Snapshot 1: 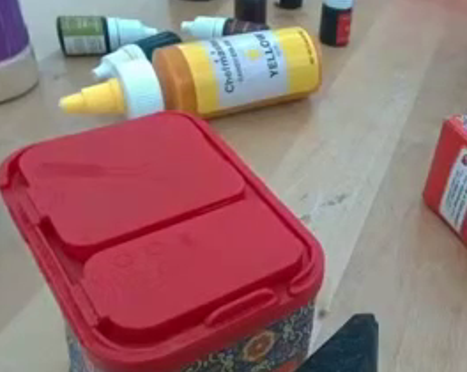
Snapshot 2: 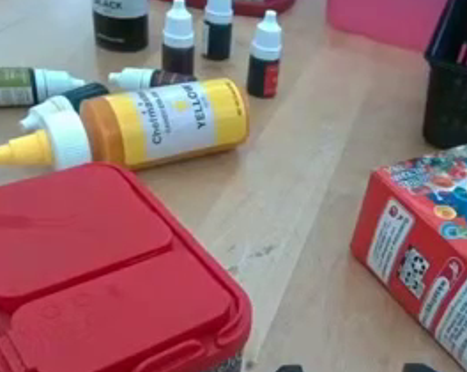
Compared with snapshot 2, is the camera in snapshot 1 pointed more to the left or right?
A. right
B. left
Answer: B
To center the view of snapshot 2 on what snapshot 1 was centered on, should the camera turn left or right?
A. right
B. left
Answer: B
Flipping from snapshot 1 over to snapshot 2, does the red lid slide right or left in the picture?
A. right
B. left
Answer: B
